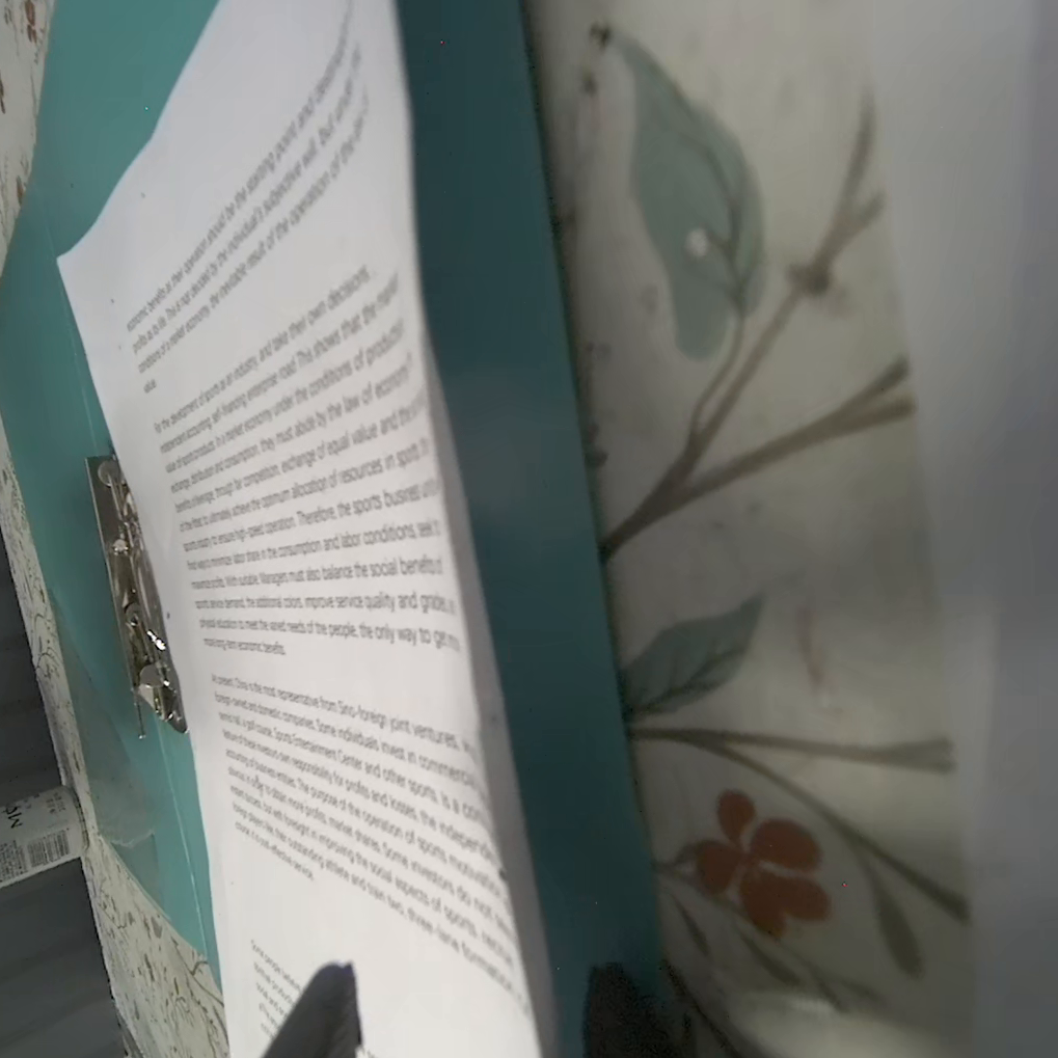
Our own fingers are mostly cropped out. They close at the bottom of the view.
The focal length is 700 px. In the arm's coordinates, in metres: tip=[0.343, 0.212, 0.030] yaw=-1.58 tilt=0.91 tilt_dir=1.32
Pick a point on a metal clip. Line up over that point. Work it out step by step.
Metal clip: at (137, 605)
Where the gripper would land: (530, 960)
Gap right in the image: about -0.202 m
Gap up in the image: about 0.005 m
Image right, in the arm's axes = (cos(yaw), sin(yaw)) = (cos(-1.58), sin(-1.58)) = (-0.009, -1.000)
Image up, in the arm's axes = (-sin(yaw), cos(yaw)) = (1.000, -0.009)
Move = gap right * image right + gap up * image up = -0.202 * (-0.009, -1.000) + 0.005 * (1.000, -0.009) = (0.007, 0.202) m
Target = tip + move = (0.343, 0.212) + (0.007, 0.202) = (0.350, 0.414) m
Distance to move = sqrt(0.007^2 + 0.202^2) = 0.202 m
Lined up already (within 0.02 m)? 0.202 >= 0.02, so no
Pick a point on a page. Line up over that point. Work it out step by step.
Page: at (241, 272)
Where the gripper would land: (530, 960)
Gap right in the image: about -0.081 m
Gap up in the image: about 0.094 m
Image right, in the arm's axes = (cos(yaw), sin(yaw)) = (cos(-1.58), sin(-1.58)) = (-0.009, -1.000)
Image up, in the arm's axes = (-sin(yaw), cos(yaw)) = (1.000, -0.009)
Move = gap right * image right + gap up * image up = -0.081 * (-0.009, -1.000) + 0.094 * (1.000, -0.009) = (0.095, 0.080) m
Target = tip + move = (0.343, 0.212) + (0.095, 0.080) = (0.438, 0.292) m
Distance to move = sqrt(0.095^2 + 0.080^2) = 0.124 m
Lined up already (within 0.02 m)? 0.124 >= 0.02, so no
